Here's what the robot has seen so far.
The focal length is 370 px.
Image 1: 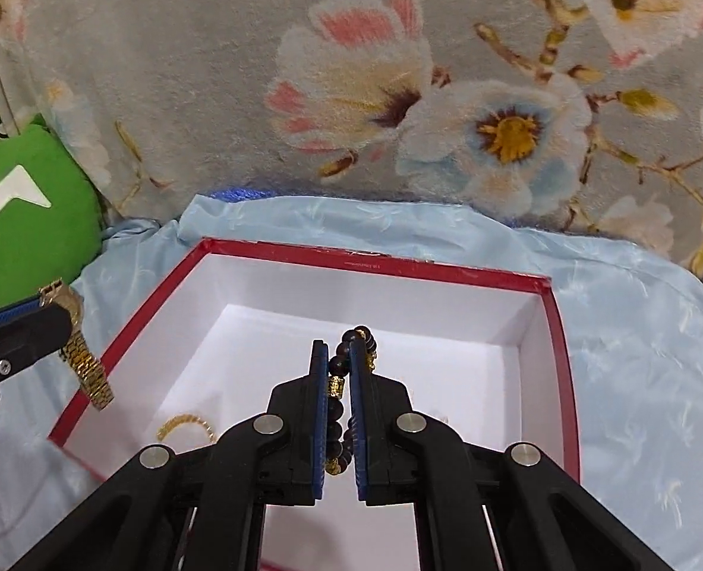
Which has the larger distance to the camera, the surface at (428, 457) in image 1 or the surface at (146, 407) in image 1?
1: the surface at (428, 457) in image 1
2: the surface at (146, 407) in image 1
2: the surface at (146, 407) in image 1
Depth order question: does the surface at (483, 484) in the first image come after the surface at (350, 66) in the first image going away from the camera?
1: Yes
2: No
2: No
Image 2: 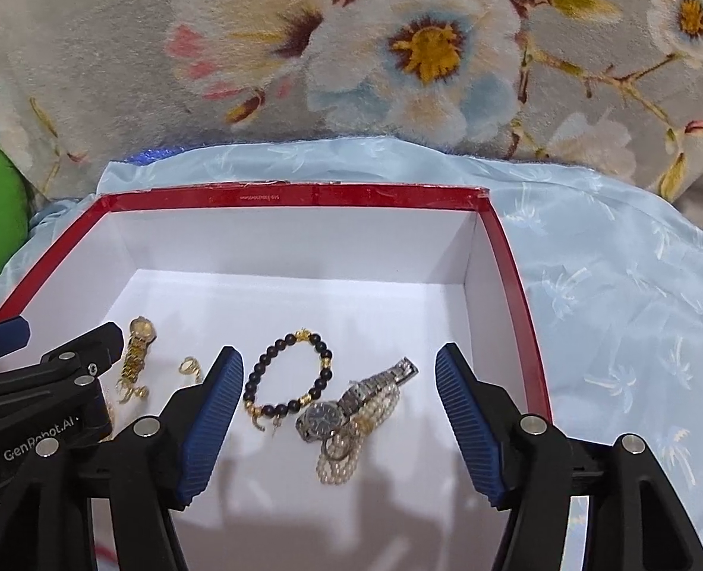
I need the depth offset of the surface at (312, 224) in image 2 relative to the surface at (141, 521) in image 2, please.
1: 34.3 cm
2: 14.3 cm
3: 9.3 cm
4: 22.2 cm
4: 22.2 cm
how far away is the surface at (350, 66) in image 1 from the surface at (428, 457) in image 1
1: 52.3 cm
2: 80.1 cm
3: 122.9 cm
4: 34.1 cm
4: 34.1 cm
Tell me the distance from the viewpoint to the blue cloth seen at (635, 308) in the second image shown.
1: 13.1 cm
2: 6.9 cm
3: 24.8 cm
3: 24.8 cm
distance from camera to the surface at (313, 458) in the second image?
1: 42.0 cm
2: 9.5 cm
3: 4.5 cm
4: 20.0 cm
4: 20.0 cm
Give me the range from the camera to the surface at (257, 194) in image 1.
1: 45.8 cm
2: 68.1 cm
1: 45.8 cm
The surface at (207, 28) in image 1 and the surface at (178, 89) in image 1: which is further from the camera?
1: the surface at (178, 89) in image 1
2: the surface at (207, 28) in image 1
1: the surface at (178, 89) in image 1
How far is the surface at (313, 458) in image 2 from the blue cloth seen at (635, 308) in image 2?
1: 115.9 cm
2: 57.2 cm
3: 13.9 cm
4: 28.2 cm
4: 28.2 cm
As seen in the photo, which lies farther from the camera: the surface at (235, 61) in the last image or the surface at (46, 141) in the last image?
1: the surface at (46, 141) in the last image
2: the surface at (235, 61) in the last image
1: the surface at (46, 141) in the last image
